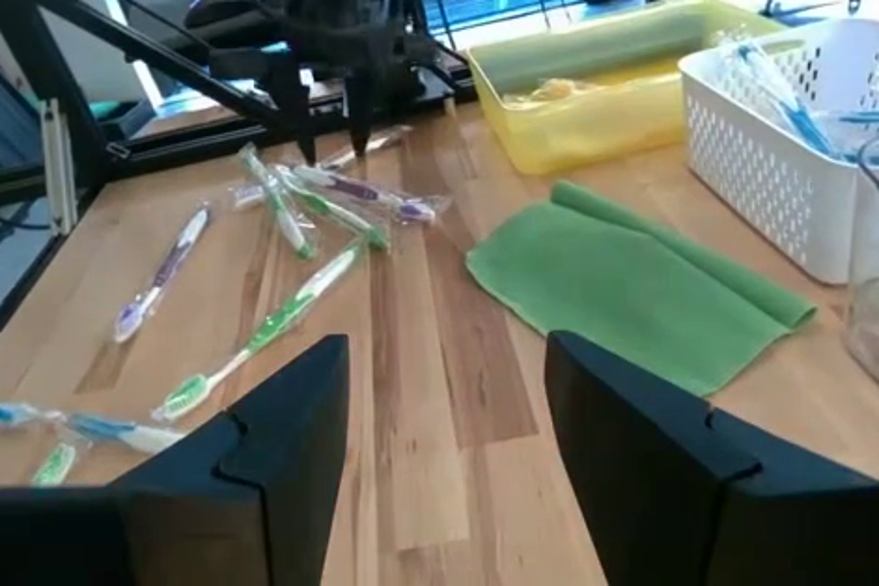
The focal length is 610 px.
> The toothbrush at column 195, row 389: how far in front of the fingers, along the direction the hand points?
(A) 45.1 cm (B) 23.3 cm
B
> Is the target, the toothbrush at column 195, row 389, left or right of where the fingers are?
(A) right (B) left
B
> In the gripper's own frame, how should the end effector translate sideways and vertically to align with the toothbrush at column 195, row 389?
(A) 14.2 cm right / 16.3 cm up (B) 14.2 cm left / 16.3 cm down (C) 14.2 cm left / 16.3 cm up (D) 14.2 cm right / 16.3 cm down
B
